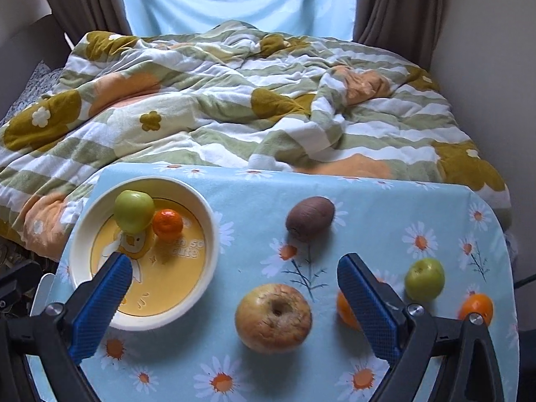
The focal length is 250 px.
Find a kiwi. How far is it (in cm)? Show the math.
Position in the image: (309, 220)
Edge pixels: (298, 202), (323, 232)
Apparent size = sqrt((323 - 298)^2 + (232 - 202)^2) = 39 px
Real size ≈ 4.5 cm
Depth = focal length * real size / apparent size = 250 * 4.5 / 39 = 28.8 cm
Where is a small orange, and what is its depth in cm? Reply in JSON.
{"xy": [167, 222], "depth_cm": 28.6}
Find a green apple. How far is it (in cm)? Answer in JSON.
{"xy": [133, 210], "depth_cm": 28.8}
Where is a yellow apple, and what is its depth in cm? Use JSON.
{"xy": [273, 317], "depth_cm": 19.9}
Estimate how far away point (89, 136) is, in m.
0.673
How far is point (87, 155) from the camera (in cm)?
66.6
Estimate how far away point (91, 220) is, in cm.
31.3
